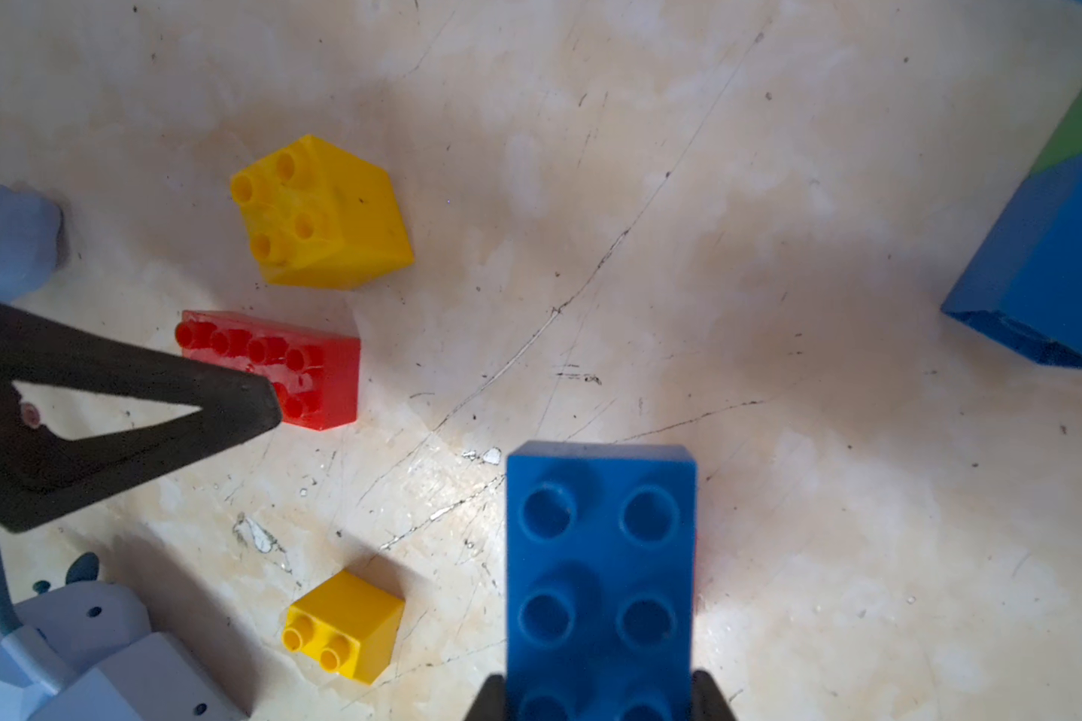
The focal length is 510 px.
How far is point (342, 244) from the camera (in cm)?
14.8
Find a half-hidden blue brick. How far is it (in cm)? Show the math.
Pixel: (599, 503)
Edges: (508, 646), (690, 646)
Span in pixels = 690 - 508 = 182 px
Actual span: about 3.0 cm
Distance = focal length * actual span / span in pixels = 510 * 3.0 / 182 = 8.4 cm
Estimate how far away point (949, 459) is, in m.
0.155
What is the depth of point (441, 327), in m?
0.186
